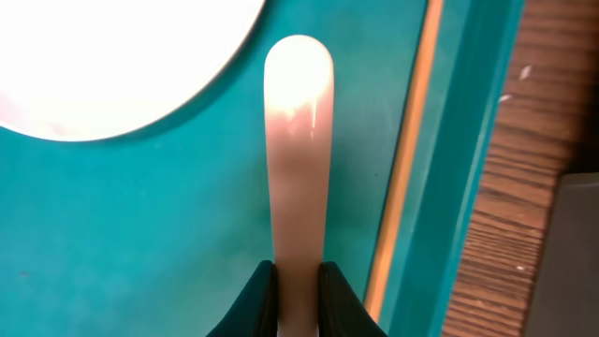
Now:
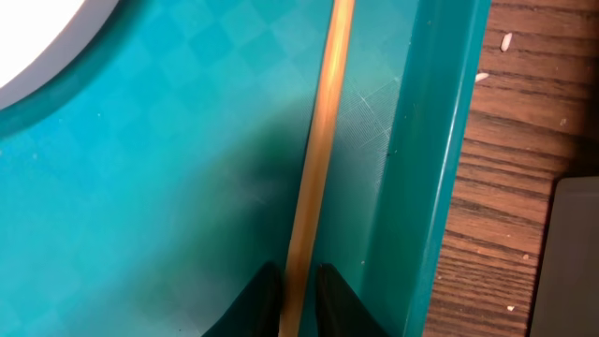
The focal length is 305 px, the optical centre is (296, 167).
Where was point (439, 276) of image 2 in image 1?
[467, 244]
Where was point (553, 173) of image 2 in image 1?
[557, 170]
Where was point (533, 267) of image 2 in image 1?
[540, 239]
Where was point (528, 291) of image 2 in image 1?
[535, 257]
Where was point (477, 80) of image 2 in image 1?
[502, 100]
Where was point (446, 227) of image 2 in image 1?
[474, 207]
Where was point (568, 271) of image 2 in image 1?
[563, 240]
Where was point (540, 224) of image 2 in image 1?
[546, 207]
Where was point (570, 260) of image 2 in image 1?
[565, 232]
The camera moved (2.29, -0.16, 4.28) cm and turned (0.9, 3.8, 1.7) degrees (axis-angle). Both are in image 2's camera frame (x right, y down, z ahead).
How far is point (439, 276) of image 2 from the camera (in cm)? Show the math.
Match in image 1: (467, 244)
Lens distortion: small
Without the rotation = (467, 244) rotated by (-0.9, -3.8, -1.7) degrees = (444, 242)
Shift in y = 242 - 276 = -34 px
Pixels from centre = 242 - 167 = 75 px
Depth = (focal length · move down - pixels from centre · move ahead) / shift = (305 · (-0.16) - 75 · 4.28) / (-34) = (-48.8 - 321) / (-34) = -369.8 / (-34) = 10.9 cm
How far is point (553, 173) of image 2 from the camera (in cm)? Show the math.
Match in image 1: (557, 170)
Lens distortion: small
Without the rotation = (557, 170) rotated by (-0.9, -3.8, -1.7) degrees = (524, 167)
Shift in x = 524 - 553 = -29 px
Pixels from centre = 524 - 296 = 228 px
Depth = (focal length · move right - pixels from centre · move ahead) / shift = (305 · 2.29 - 228 · 4.28) / (-29) = (698.45 - 975.84) / (-29) = -277.39 / (-29) = 9.6 cm
